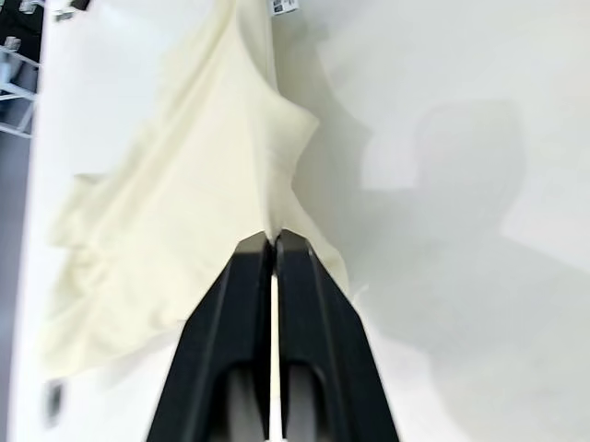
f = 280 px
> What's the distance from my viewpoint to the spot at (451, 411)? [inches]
About 4.5 inches.
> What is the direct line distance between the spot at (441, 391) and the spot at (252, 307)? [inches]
About 4.1 inches.
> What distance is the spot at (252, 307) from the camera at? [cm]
About 6.3 centimetres.
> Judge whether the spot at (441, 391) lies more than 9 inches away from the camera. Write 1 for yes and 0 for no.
0
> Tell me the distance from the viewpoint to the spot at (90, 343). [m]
About 0.259 metres.
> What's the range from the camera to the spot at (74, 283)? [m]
About 0.285 metres.
